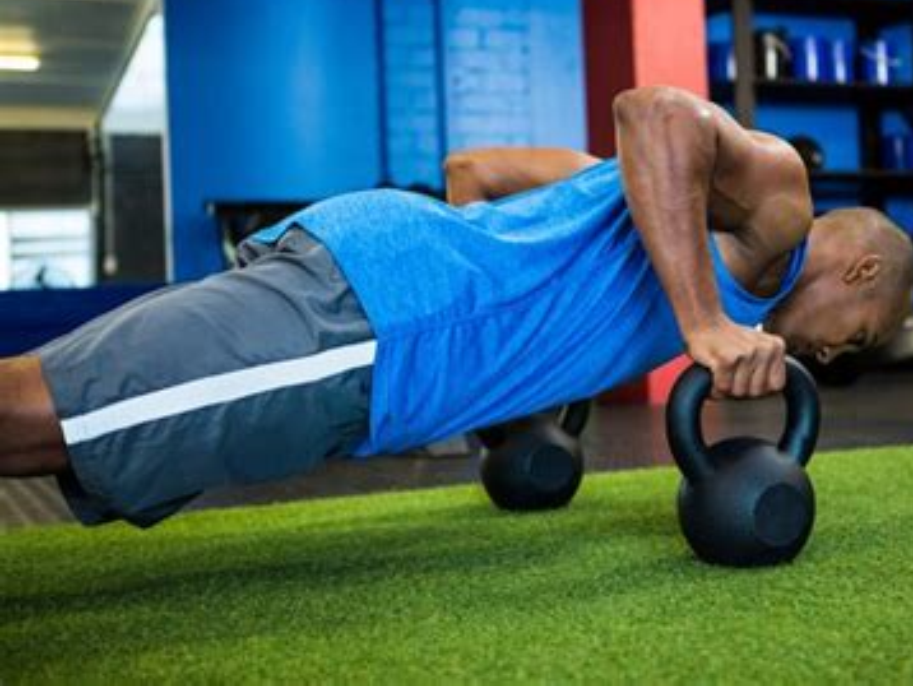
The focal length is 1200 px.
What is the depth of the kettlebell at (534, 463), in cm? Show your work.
Edges: (481, 460), (584, 460)
Real size ≈ 18.6 cm
Apparent size = 584 − 481 = 103 px
Distance from the camera = focal length × real size / apparent size = 1200 × 18.6 / 103 = 216.7 cm
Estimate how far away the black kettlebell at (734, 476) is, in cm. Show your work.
Edges: (789, 358), (788, 562)
Real size ≈ 26.5 cm
Apparent size = √((789 − 788)² + (562 − 358)²) = 204 px
Distance from the camera = focal length × real size / apparent size = 1200 × 26.5 / 204 = 155.9 cm
